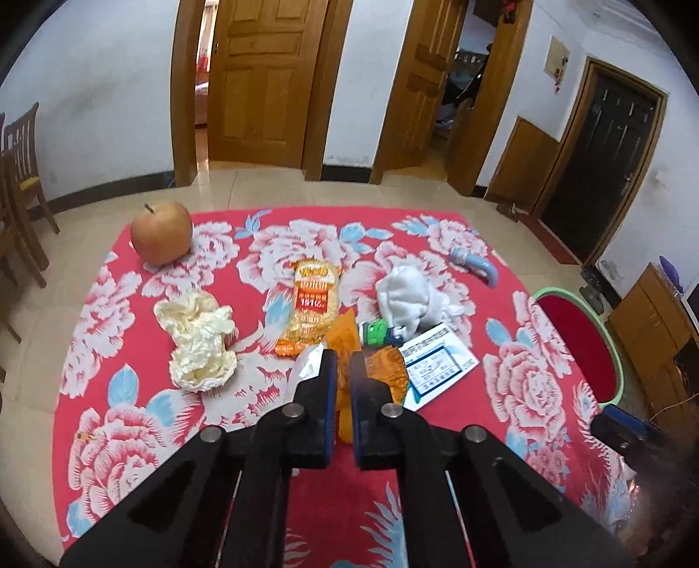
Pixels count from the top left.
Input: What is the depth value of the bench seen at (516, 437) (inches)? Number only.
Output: 6.7
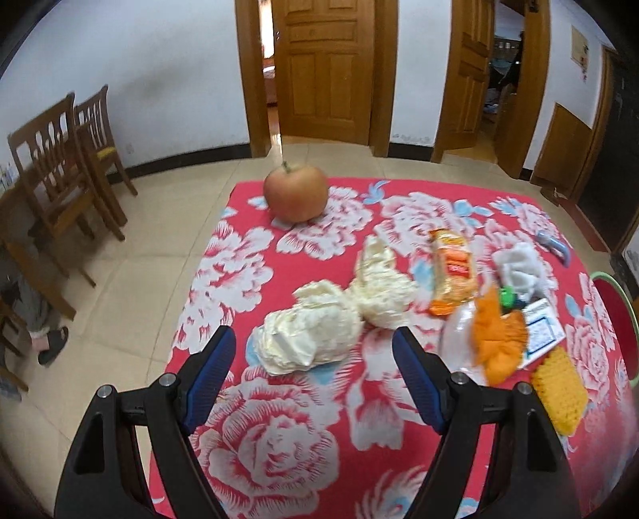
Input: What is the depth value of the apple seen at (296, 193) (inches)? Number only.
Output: 9.2
